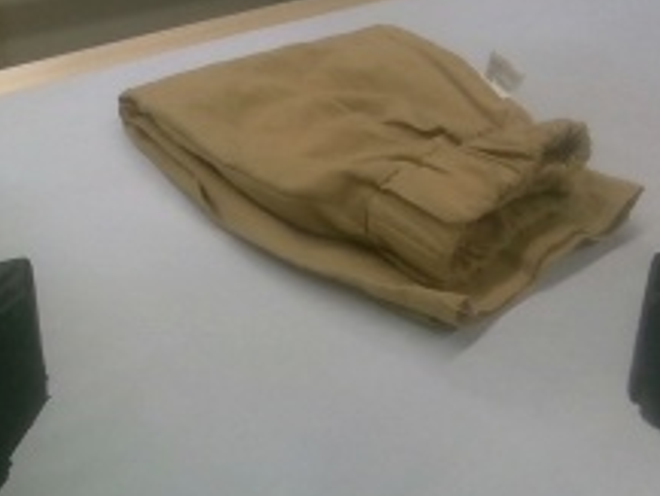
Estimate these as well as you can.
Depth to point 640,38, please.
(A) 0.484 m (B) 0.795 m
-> (A) 0.484 m
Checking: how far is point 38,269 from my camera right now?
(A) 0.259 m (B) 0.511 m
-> (A) 0.259 m
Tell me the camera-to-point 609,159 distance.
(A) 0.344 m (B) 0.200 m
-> (A) 0.344 m
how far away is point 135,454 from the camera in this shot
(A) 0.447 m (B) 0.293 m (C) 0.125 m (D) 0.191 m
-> (D) 0.191 m
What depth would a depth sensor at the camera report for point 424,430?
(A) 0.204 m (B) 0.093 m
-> (A) 0.204 m
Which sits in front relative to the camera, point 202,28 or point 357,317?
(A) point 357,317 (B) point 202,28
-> (A) point 357,317
